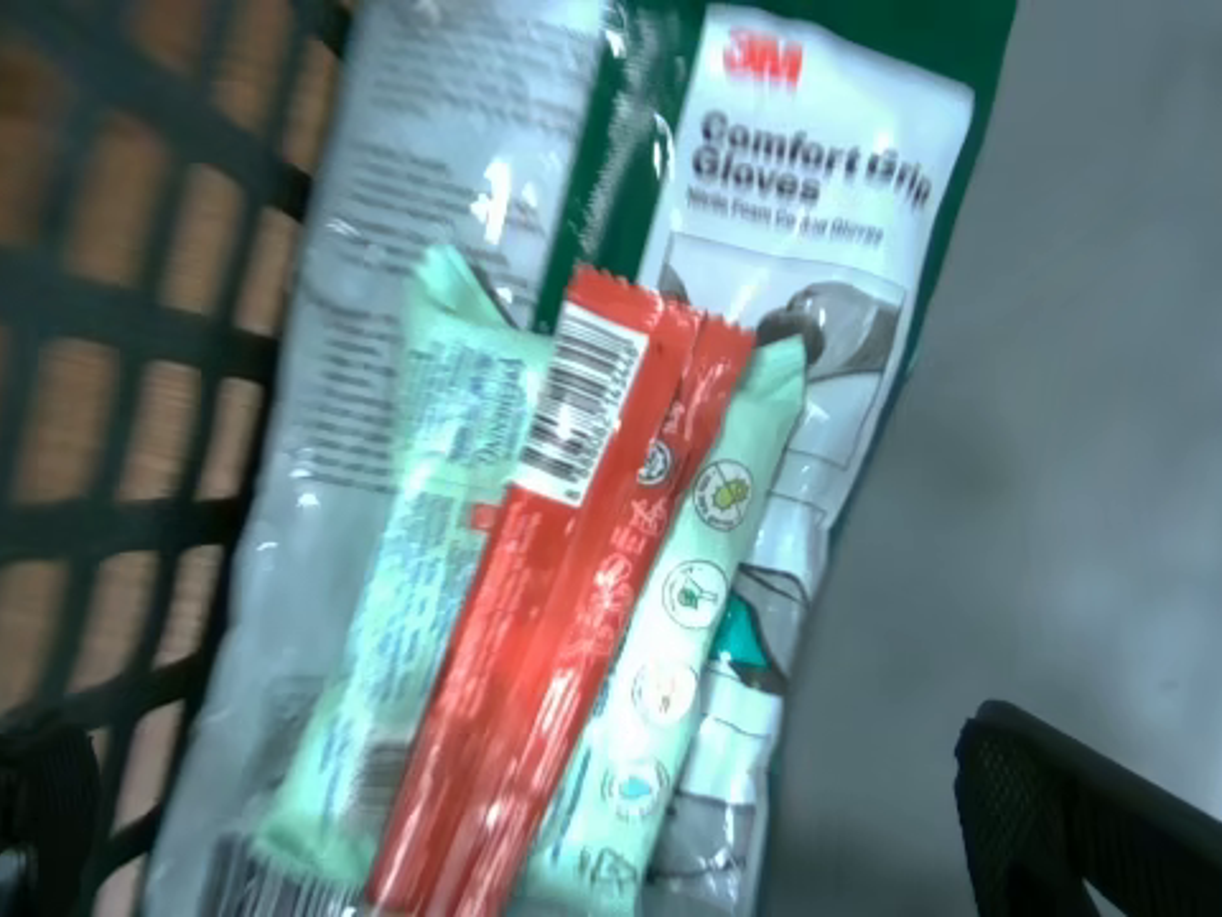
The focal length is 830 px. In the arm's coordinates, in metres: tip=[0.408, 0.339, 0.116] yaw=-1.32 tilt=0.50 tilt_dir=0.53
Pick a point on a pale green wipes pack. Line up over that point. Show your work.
Pale green wipes pack: pixel (472, 368)
Where the gripper would land: (567, 659)
Offset right in the picture ≈ -0.018 m
Offset up in the picture ≈ 0.052 m
Picture right, in the arm's axes = (cos(yaw), sin(yaw)) = (cos(-1.32), sin(-1.32)) = (0.248, -0.969)
Picture up, in the arm's axes = (-sin(yaw), cos(yaw)) = (0.969, 0.248)
Move = offset right · picture right + offset up · picture up = -0.018 · (0.248, -0.969) + 0.052 · (0.969, 0.248) = (0.046, 0.030) m
New position = tip + move = (0.408, 0.339) + (0.046, 0.030) = (0.454, 0.369) m
Length of the move = √(0.046² + 0.030²) = 0.055 m
Lined up before moving (within 0.02 m)? 0.055 ≥ 0.02, so no
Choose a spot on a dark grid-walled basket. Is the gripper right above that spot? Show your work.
Dark grid-walled basket: pixel (8, 166)
Where the gripper would land: (567, 659)
Offset right in the picture ≈ -0.070 m
Offset up in the picture ≈ 0.073 m
Picture right, in the arm's axes = (cos(yaw), sin(yaw)) = (cos(-1.32), sin(-1.32)) = (0.248, -0.969)
Picture up, in the arm's axes = (-sin(yaw), cos(yaw)) = (0.969, 0.248)
Move = offset right · picture right + offset up · picture up = -0.070 · (0.248, -0.969) + 0.073 · (0.969, 0.248) = (0.053, 0.086) m
New position = tip + move = (0.408, 0.339) + (0.053, 0.086) = (0.461, 0.425) m
Length of the move = √(0.053² + 0.086²) = 0.101 m
Lined up (within 0.02 m)? 0.101 ≥ 0.02, so no
